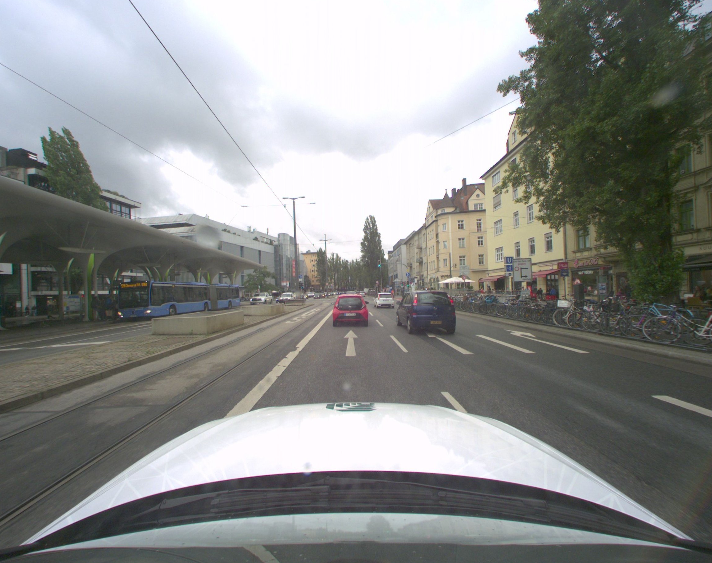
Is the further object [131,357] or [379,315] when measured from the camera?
[379,315]

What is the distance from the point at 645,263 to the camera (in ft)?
44.5

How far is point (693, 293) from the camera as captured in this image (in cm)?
1684

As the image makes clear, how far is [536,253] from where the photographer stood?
3339 cm

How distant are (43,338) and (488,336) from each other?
19.0 meters

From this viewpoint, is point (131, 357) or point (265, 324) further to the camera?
point (265, 324)

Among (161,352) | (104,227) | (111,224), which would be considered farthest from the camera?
(104,227)

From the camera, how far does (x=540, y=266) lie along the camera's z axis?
32.7m

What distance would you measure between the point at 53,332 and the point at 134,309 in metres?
5.09

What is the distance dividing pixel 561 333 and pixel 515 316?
3.81 meters

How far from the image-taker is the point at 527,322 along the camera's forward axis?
13.7 metres

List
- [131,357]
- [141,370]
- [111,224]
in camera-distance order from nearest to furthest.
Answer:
[141,370] → [131,357] → [111,224]

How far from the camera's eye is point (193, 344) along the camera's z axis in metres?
8.74

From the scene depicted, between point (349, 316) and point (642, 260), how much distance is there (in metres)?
12.9

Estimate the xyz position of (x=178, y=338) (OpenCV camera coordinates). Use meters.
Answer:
(-5.85, 1.88, 9.60)

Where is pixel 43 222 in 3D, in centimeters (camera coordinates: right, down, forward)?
(-1947, -361, 1797)

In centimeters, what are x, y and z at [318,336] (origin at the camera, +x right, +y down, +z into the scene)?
(-131, 190, 1030)

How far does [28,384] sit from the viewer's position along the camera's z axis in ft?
15.5

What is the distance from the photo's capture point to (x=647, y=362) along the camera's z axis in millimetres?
6449

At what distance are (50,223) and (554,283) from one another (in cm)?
4172

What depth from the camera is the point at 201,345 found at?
353 inches

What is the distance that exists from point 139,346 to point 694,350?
14.0 m

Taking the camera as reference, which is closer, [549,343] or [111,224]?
[549,343]
